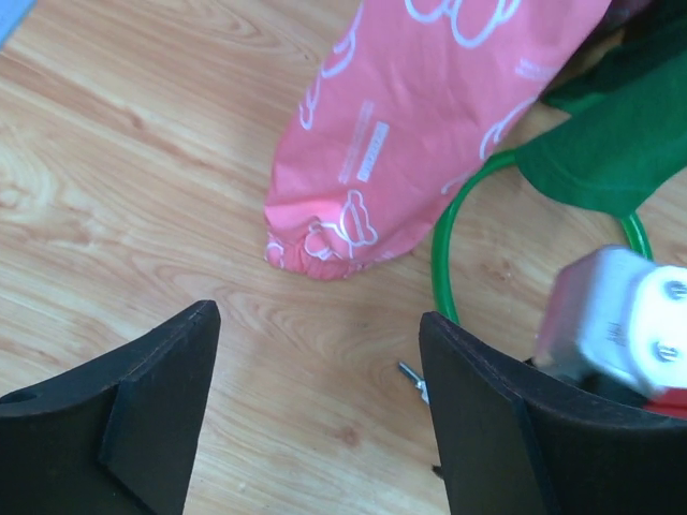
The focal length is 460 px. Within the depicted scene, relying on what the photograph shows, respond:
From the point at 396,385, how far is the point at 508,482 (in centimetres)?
25.3

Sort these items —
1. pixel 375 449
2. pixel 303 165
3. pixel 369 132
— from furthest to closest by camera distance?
pixel 375 449
pixel 303 165
pixel 369 132

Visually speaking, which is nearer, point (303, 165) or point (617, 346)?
point (617, 346)

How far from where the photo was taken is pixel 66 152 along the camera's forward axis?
31.9 centimetres

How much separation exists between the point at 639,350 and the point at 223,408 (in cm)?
24.7

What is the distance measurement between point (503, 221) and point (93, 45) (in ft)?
1.14

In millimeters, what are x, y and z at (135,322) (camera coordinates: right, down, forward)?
(-139, 43, 301)

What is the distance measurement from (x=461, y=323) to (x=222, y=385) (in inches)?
6.97

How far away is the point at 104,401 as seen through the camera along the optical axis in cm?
7.2

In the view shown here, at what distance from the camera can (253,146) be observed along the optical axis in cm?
34.9

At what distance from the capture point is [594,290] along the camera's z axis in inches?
5.34

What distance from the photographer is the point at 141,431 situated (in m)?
0.09

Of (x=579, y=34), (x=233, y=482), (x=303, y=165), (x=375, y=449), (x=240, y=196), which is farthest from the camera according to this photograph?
(x=240, y=196)

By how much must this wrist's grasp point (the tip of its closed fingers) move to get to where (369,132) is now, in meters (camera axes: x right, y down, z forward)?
(0.020, -0.078, 0.068)

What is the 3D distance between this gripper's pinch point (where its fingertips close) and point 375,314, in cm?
19.1

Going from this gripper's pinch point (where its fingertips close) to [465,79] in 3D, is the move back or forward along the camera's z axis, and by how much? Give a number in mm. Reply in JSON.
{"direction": "forward", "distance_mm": 23}

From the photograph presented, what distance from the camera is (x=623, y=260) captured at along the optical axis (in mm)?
136

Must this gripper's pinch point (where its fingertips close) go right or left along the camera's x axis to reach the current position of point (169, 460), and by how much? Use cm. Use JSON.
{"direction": "left", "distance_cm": 3.2}

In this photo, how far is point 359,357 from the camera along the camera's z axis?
0.33 metres

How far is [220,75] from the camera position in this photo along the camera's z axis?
1.171ft

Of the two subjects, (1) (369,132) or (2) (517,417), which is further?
(1) (369,132)

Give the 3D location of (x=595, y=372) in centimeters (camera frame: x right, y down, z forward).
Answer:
(6.6, 3.0, 12.5)

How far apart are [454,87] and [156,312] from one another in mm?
235

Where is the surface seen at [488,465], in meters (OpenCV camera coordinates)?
(0.028, 0.040, 0.089)

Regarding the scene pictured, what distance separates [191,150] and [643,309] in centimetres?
30.0

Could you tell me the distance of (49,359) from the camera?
0.936ft

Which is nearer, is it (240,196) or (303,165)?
(303,165)
